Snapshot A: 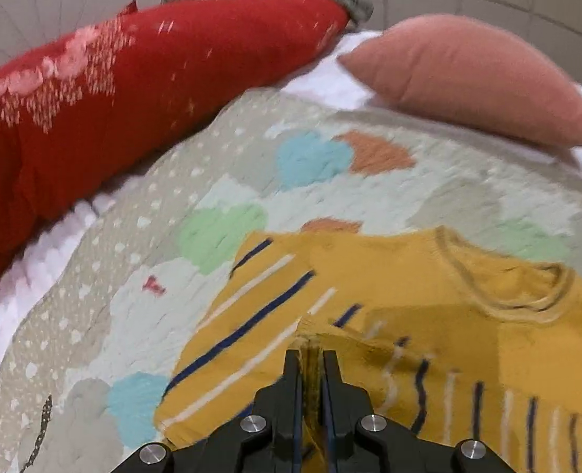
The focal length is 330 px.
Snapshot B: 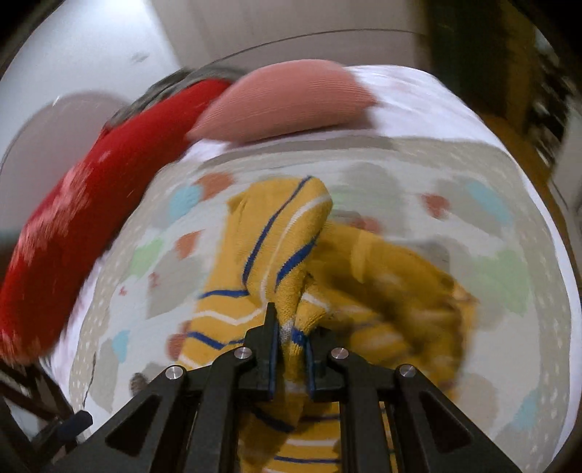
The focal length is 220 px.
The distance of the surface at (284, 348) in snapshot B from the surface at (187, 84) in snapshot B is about 44.8 inches.
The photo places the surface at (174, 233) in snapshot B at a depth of 15.1 inches.
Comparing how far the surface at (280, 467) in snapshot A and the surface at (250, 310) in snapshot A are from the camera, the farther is the surface at (250, 310) in snapshot A.
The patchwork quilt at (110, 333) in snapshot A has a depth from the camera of 9.1 inches.
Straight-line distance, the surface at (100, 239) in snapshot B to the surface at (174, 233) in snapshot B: 10.1 inches.
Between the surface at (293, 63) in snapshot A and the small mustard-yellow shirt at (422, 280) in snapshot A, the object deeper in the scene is the surface at (293, 63) in snapshot A.
